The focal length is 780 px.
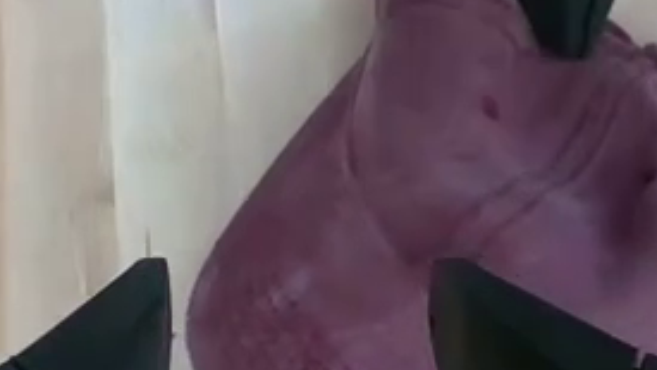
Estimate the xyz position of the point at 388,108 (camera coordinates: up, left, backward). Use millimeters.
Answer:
(24, -18, -245)

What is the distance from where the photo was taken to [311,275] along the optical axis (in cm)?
24.2

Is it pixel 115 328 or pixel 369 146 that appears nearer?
pixel 115 328

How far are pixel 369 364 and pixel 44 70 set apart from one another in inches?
6.99

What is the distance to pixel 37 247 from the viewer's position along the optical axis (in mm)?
287

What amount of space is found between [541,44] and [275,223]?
0.320ft

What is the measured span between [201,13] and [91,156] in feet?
0.242

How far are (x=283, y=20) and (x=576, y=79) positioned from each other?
117mm

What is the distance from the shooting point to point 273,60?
1.011 ft

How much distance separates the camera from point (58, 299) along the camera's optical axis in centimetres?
28.2

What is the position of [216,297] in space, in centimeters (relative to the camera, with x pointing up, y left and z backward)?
(-3.6, 3.7, -25.1)

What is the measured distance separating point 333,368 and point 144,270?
0.142 metres

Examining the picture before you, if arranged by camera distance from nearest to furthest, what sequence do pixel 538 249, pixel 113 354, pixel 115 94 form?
pixel 113 354, pixel 538 249, pixel 115 94

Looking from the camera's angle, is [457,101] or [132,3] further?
[132,3]

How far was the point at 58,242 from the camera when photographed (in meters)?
0.288

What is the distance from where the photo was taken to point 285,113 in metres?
0.302

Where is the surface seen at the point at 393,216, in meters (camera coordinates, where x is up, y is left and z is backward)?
(-0.009, -0.019, -0.243)

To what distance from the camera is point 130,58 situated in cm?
30.8

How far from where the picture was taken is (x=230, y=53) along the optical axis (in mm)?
309

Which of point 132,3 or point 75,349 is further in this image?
point 132,3

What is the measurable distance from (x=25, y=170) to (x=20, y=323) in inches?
2.34

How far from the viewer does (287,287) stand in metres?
0.242

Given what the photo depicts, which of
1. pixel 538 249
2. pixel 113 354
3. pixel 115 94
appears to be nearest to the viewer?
pixel 113 354
